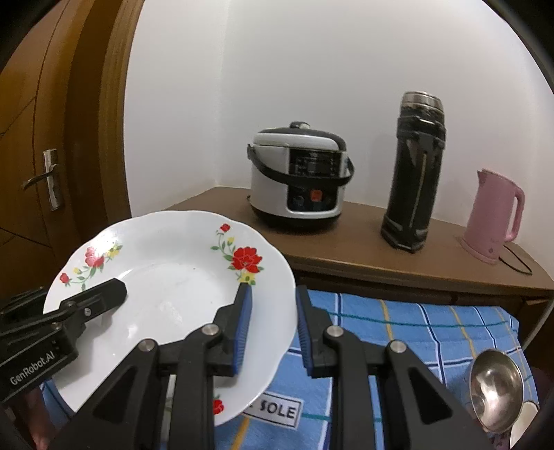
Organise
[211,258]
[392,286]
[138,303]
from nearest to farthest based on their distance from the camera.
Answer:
[138,303], [211,258], [392,286]

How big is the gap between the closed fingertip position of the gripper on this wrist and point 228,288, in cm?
3.5

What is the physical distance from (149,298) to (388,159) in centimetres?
72.2

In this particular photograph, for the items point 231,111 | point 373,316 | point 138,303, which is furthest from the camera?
point 231,111

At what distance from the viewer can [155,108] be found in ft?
1.267

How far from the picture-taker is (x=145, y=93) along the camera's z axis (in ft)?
1.110

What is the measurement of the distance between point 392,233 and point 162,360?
452 millimetres

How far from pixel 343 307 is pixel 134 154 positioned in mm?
508

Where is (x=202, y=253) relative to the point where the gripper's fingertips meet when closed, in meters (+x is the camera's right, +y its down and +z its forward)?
(-0.056, -0.022, 0.036)

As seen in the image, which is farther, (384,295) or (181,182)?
(181,182)

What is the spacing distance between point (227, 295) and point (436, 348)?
302 millimetres

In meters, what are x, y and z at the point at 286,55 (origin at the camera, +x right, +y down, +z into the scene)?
(0.055, -0.609, 0.519)

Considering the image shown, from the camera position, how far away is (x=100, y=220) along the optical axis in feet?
1.143

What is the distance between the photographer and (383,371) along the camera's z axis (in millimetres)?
60

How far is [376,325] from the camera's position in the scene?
0.260m

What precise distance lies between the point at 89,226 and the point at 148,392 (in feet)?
1.731

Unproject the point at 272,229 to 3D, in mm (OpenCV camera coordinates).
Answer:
(4, -15, 437)

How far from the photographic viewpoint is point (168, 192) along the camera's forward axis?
1.726 feet

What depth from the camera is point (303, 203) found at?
15.29 inches

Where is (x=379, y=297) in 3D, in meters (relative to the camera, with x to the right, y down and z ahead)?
(0.196, 0.109, 0.335)

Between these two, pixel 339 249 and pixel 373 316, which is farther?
pixel 339 249

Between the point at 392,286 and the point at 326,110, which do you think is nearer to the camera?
the point at 392,286

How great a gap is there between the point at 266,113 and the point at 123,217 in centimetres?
54.4

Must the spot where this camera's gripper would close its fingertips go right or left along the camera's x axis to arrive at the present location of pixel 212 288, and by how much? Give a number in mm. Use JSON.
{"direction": "left", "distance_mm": 44}

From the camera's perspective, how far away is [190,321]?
0.125 metres

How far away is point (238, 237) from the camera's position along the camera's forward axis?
6.43 inches

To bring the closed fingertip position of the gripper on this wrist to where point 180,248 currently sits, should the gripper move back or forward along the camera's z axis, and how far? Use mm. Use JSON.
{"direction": "forward", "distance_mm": 38}
